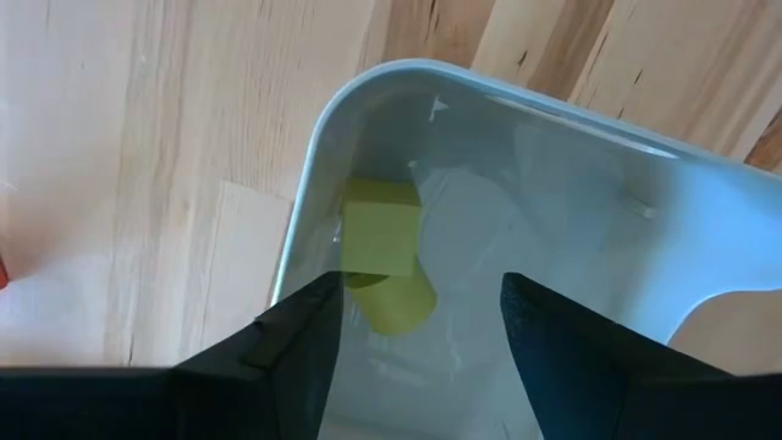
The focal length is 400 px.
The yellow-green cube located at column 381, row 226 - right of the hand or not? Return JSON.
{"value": false}
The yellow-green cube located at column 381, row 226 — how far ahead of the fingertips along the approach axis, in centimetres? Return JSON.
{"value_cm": 4}
